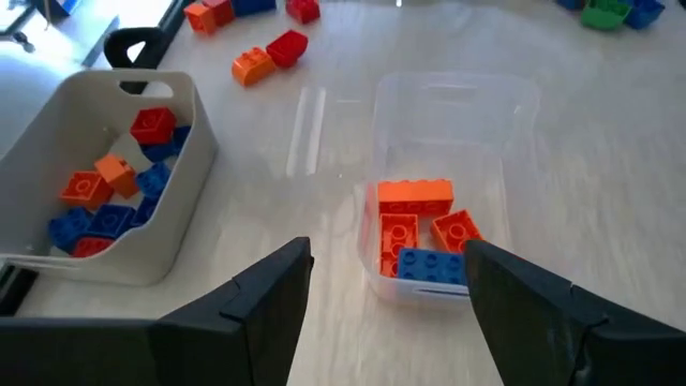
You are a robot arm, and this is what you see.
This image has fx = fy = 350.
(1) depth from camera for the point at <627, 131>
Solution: Depth: 36.6 centimeters.
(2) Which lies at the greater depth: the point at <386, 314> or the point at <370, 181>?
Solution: Probably the point at <370, 181>.
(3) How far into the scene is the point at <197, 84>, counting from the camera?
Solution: Around 44.8 centimeters.
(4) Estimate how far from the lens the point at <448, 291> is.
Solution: The depth is 22.3 centimeters.
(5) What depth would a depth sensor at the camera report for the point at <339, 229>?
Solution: Around 32.7 centimeters.
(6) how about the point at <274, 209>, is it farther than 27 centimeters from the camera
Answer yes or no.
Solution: yes
